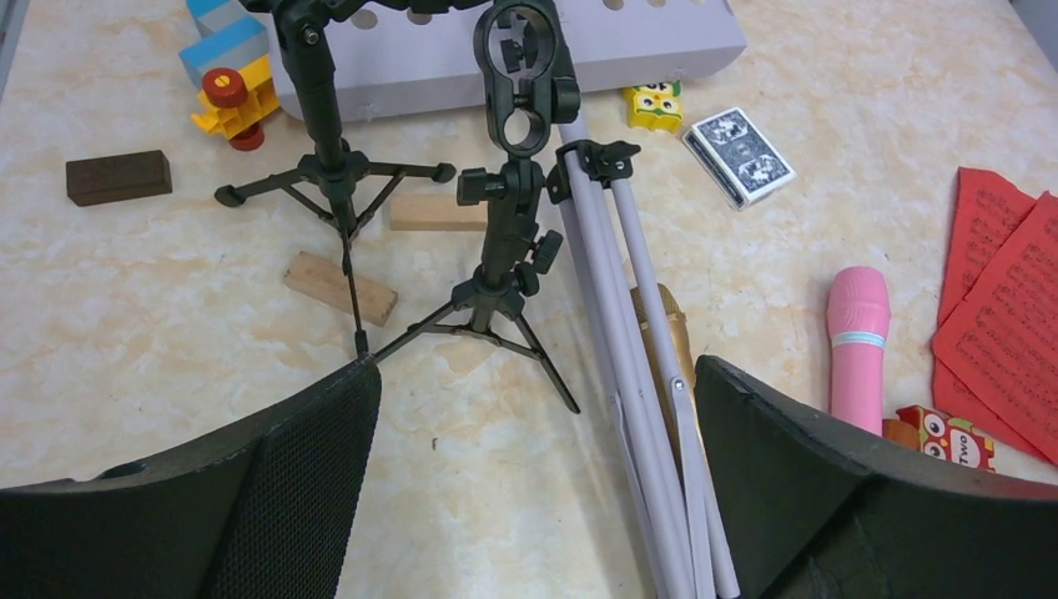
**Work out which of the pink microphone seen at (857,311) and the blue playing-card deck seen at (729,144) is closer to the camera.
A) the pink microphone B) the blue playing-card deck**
A

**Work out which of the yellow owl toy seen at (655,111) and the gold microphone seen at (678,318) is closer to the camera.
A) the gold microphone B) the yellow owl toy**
A

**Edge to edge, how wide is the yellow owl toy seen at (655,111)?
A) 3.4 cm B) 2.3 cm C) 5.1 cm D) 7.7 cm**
C

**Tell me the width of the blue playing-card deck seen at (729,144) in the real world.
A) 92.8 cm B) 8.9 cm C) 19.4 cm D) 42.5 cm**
B

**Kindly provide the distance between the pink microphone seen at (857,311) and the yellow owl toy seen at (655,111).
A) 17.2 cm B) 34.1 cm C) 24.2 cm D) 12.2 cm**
C

